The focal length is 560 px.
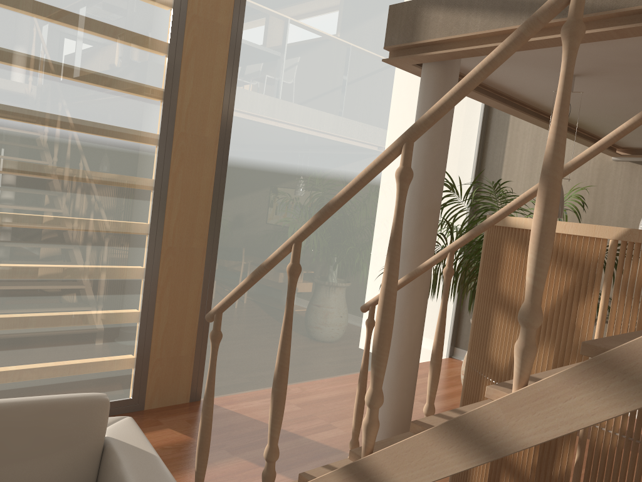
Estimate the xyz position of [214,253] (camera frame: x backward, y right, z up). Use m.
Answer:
(-4.15, -0.80, -0.10)

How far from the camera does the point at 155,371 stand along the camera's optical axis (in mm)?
3940

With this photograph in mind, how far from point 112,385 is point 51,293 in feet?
2.55

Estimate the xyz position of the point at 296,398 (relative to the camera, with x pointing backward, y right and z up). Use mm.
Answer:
(-4532, -197, -1285)

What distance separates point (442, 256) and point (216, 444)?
199cm

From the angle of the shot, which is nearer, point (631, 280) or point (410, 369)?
point (631, 280)

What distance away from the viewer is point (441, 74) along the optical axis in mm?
2919

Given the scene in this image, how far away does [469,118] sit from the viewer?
6.21 m

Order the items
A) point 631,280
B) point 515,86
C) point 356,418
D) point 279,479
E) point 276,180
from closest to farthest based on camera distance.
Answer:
point 631,280, point 356,418, point 279,479, point 515,86, point 276,180

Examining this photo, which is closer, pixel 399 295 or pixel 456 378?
pixel 399 295

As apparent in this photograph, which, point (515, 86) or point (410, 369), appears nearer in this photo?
point (410, 369)

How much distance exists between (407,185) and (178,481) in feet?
7.59

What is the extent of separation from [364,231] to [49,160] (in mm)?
2858

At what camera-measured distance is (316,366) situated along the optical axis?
199 inches

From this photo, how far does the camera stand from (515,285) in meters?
2.55

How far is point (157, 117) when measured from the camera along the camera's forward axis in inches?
146

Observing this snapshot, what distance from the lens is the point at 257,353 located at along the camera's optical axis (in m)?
4.58

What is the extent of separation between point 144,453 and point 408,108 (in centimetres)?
427

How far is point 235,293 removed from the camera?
2.10 m

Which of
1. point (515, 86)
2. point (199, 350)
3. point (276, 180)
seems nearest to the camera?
point (515, 86)

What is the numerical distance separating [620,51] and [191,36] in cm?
263

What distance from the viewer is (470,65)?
317 cm

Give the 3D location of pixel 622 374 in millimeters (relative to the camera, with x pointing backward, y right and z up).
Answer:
(-1106, 599, -265)
